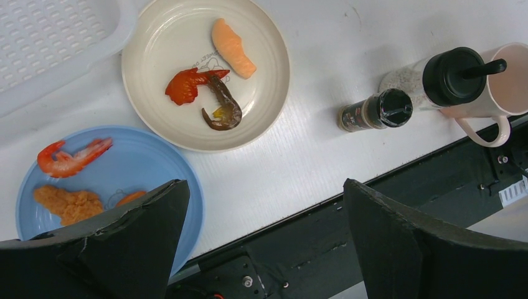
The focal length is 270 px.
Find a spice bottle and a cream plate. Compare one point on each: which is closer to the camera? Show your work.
Spice bottle: at (381, 112), depth ≈ 27.6 cm
Cream plate: at (169, 48), depth ≈ 33.1 cm
Compare the depths: 27.6 < 33.1
Answer: spice bottle
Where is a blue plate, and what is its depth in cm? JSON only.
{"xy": [144, 162], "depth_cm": 33.0}
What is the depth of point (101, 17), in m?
0.318
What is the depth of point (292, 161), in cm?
37.1
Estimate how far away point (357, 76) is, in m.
0.384
